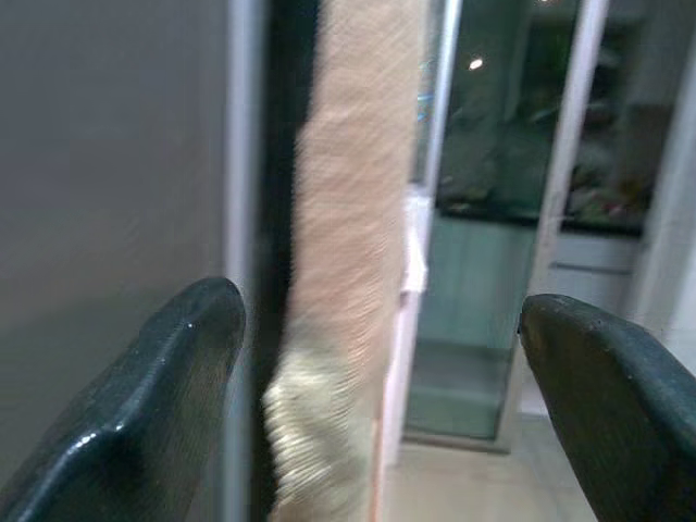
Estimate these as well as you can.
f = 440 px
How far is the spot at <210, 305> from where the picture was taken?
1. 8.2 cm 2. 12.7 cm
1. 8.2 cm
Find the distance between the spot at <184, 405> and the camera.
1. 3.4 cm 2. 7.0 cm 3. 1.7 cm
2. 7.0 cm
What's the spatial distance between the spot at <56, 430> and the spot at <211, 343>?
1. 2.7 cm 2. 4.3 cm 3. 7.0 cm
1. 2.7 cm
